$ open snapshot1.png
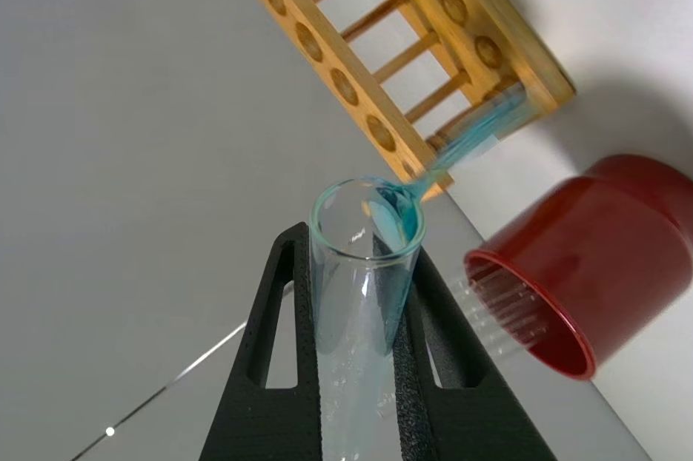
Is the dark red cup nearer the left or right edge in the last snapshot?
Right
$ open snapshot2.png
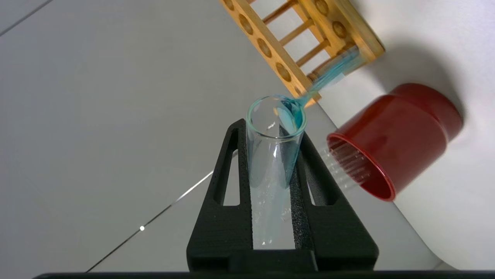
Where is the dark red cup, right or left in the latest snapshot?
Right
